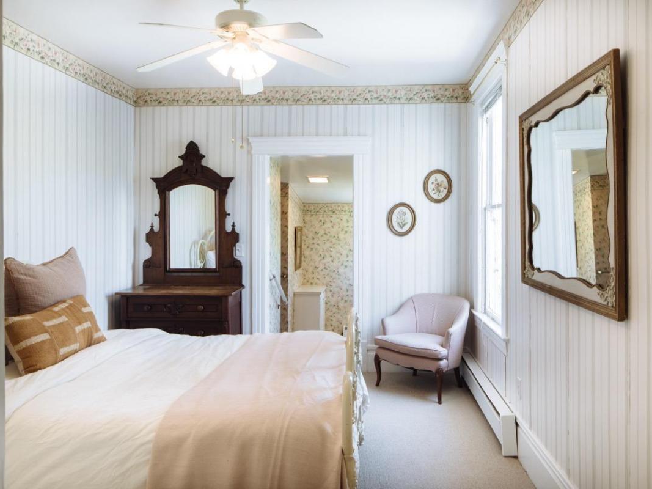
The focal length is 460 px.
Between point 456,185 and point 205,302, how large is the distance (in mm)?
2455

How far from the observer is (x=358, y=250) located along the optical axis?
4.23 meters

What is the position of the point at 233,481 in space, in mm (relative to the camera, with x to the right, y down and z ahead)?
(-337, 868, 1684)

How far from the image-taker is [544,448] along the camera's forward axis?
2.30 metres

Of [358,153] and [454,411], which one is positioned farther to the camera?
[358,153]

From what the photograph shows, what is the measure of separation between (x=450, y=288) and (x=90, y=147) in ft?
10.8

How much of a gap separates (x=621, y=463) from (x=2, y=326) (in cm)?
186

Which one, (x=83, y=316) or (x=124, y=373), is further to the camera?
(x=83, y=316)

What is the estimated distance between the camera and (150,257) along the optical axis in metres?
4.33

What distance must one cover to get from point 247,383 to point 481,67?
2.97 metres

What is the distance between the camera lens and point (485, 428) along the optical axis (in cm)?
306

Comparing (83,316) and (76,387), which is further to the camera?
(83,316)

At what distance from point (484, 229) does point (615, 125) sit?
2263mm

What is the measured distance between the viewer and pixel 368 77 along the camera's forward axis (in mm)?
3978

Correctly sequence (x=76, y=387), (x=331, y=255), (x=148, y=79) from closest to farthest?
(x=76, y=387)
(x=148, y=79)
(x=331, y=255)

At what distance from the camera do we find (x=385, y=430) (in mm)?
3041

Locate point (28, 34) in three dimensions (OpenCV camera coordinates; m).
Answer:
(-1.97, -1.39, 3.09)

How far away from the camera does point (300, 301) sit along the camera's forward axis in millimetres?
6340

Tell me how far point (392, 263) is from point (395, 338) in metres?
0.78

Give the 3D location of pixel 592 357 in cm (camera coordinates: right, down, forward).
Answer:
(106, 45, 177)

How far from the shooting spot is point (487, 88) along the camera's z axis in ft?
11.2

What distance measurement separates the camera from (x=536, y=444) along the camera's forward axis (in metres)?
2.39

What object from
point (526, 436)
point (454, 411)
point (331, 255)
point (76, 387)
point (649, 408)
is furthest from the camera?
point (331, 255)
